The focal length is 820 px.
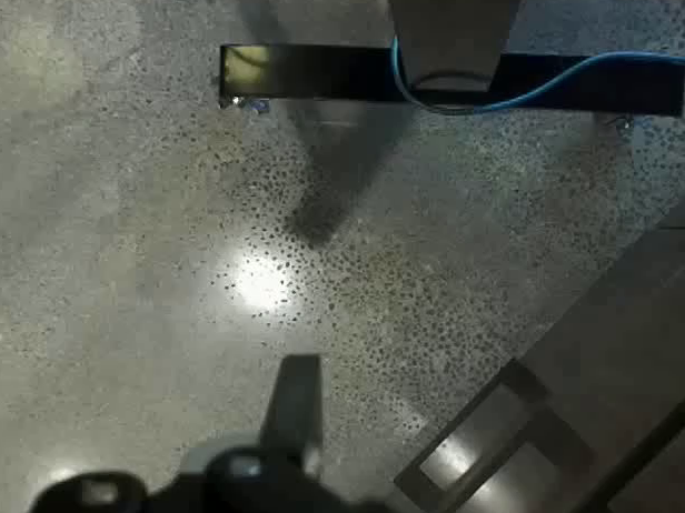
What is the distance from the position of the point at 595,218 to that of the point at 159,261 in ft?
2.282

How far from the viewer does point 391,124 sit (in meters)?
1.284

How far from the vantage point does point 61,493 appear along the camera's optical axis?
10.8 centimetres

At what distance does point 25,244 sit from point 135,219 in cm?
18.9

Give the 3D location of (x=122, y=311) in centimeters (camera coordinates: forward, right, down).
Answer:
(134.5, -35.5, 9.0)

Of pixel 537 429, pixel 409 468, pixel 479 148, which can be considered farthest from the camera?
pixel 479 148

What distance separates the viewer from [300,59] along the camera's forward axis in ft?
4.244

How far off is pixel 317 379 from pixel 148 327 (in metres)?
1.234

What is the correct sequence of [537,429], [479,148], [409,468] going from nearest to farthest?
[537,429], [409,468], [479,148]

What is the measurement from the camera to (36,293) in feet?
4.478

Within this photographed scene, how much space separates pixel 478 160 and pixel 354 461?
518mm

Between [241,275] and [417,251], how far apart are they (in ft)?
0.932

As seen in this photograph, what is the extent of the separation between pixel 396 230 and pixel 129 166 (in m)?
0.442

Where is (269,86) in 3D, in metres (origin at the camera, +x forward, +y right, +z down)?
(1.302, -0.113, -0.268)

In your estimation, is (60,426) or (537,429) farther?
(60,426)

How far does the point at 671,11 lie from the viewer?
122.4 centimetres

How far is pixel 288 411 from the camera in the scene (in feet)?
0.437

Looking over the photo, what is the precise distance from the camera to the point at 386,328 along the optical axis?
129.3 cm

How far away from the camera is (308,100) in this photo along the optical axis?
4.254 ft

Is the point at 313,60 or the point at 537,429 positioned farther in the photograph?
the point at 313,60

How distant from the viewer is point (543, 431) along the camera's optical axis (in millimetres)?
720

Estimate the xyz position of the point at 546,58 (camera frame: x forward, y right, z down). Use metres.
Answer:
(1.239, 0.312, -0.303)

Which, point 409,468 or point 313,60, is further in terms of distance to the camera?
point 313,60
